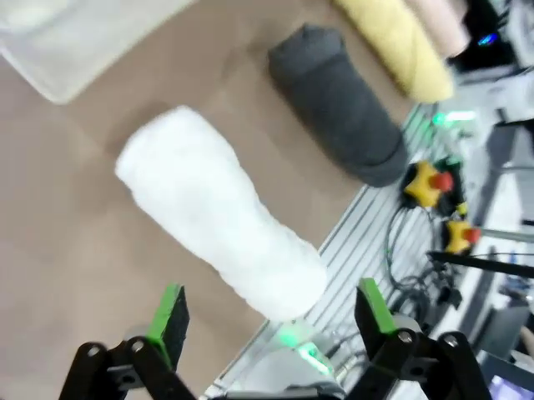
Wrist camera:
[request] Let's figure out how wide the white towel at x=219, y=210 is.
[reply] 74 millimetres
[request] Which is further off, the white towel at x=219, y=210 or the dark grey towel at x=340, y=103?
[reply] The dark grey towel
